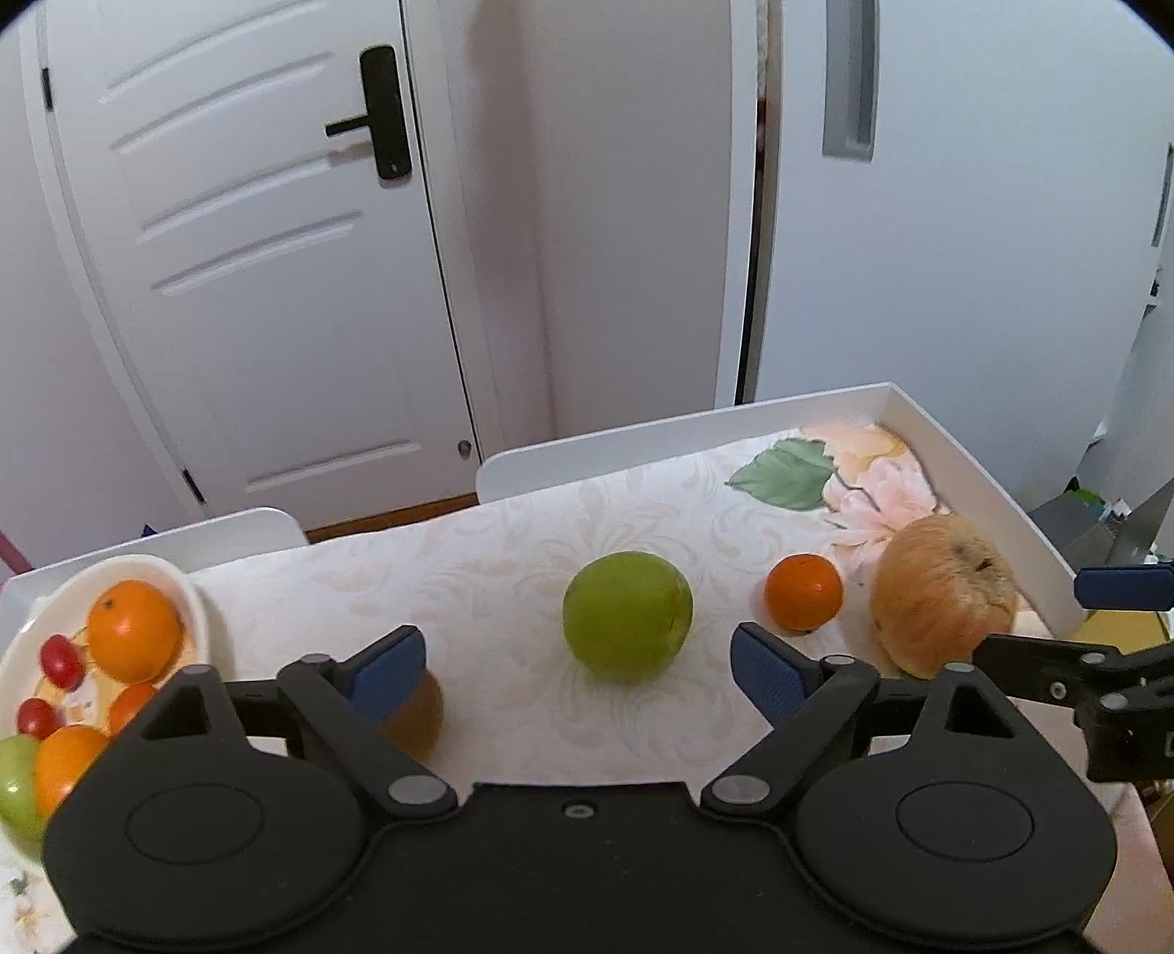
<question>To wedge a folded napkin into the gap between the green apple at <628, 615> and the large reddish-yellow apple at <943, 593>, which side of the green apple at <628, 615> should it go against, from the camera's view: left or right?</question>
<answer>right</answer>
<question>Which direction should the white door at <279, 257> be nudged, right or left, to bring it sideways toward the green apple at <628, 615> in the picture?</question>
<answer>right</answer>
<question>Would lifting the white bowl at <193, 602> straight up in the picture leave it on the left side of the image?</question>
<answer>yes</answer>
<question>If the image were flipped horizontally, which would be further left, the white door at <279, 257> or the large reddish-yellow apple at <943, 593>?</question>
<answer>the large reddish-yellow apple</answer>
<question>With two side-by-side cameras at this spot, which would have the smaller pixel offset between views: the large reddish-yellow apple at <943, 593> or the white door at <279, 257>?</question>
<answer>the white door</answer>
